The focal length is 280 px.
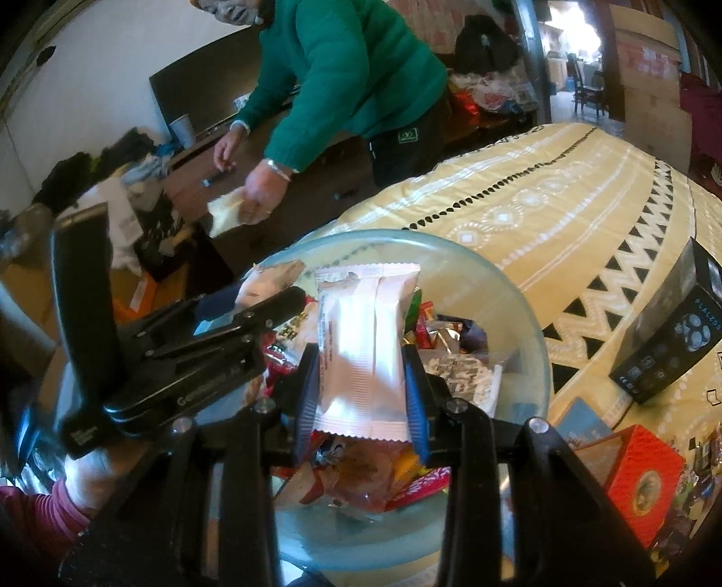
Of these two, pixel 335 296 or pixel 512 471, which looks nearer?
pixel 512 471

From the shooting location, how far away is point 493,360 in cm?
21.0

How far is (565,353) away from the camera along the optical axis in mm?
266

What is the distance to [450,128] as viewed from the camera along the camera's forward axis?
127.0 centimetres

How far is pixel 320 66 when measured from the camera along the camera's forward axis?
378mm

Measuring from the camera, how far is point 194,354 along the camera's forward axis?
0.106 m

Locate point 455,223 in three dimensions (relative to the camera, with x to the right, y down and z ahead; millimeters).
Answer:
(186, -119, 488)

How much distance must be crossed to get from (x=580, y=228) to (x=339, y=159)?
94.4 centimetres

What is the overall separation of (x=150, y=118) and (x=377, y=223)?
46.91 inches

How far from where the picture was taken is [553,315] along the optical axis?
30.7 cm

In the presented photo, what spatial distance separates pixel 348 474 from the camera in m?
0.200

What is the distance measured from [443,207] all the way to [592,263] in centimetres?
31.4

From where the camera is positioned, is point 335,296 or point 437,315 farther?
point 437,315

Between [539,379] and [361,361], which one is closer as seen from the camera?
[361,361]

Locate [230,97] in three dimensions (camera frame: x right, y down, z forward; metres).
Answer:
(-0.524, -0.786, 0.862)

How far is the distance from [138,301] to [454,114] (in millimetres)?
1876

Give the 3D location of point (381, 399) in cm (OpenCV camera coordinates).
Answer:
(0.9, 4.1, 9.5)

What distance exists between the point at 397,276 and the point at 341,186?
1125 millimetres

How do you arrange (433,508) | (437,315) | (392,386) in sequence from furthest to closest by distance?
1. (437,315)
2. (433,508)
3. (392,386)

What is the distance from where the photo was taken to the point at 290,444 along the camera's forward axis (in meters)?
0.063

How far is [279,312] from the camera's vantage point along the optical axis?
0.156 meters

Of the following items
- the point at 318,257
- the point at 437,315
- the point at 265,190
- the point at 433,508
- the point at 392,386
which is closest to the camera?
the point at 392,386

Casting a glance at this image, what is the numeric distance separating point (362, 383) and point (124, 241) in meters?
0.950
